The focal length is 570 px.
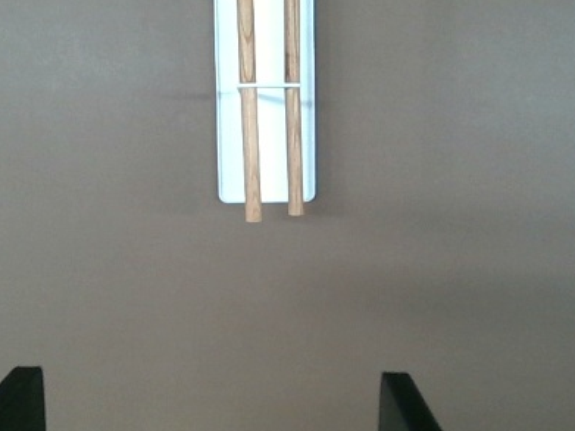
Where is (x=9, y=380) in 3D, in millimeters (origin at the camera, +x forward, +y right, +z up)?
(141, -70, -42)

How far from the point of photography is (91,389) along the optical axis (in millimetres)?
659

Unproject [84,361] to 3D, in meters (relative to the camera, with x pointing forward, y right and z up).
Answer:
(0.654, -0.236, -0.169)

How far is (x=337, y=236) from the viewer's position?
0.643 m

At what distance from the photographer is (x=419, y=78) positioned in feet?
2.034

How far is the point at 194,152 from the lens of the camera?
0.623 meters

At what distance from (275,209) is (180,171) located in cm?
11.4

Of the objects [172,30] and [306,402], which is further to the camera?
[306,402]

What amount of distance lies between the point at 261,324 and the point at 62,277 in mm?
233

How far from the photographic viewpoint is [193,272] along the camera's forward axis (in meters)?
0.643

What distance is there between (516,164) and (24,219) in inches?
21.72

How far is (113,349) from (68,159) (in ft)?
0.734

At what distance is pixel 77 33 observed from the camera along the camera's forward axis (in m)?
0.597

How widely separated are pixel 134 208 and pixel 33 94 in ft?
0.550

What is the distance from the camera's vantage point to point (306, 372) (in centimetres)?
66.5

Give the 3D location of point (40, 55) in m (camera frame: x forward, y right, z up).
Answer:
(0.599, -0.271, 0.176)

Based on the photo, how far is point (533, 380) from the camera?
2.217ft

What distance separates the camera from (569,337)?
2.195ft

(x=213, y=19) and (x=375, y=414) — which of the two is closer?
(x=213, y=19)

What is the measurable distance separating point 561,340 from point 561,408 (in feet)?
0.264
